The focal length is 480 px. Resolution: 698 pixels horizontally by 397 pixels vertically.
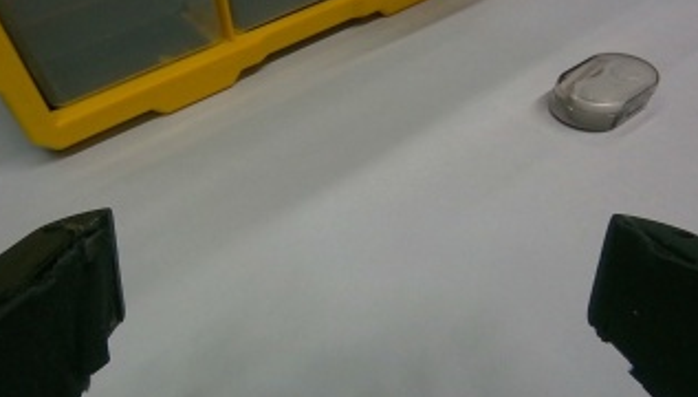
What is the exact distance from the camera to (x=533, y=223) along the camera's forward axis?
0.235 m

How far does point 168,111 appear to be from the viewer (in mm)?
297

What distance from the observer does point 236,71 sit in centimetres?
31.7

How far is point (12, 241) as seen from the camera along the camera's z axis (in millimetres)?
227

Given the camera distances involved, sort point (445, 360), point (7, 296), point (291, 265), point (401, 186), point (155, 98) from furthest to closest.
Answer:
point (155, 98), point (401, 186), point (291, 265), point (445, 360), point (7, 296)

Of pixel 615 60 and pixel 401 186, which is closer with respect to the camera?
pixel 401 186

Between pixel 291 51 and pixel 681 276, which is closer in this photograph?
pixel 681 276

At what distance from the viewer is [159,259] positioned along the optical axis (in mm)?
220

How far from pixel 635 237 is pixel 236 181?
20.6cm

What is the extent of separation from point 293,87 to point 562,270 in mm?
196

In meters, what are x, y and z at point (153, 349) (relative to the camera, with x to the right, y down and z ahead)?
(-0.080, 0.062, 0.188)

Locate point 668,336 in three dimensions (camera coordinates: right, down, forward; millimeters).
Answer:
(50, 22, 78)

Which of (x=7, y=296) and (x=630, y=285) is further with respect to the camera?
(x=630, y=285)

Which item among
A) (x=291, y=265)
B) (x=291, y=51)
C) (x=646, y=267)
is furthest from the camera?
(x=291, y=51)

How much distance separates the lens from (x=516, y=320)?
7.82 inches

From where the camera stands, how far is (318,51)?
1.146ft

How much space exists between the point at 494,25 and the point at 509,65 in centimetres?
5.6

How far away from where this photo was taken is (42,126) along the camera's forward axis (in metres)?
0.251

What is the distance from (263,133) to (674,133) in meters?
0.232

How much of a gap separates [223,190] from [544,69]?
0.737 feet

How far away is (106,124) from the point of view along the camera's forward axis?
0.897 ft

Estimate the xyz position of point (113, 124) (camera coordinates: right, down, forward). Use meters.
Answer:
(-0.141, -0.044, 0.276)
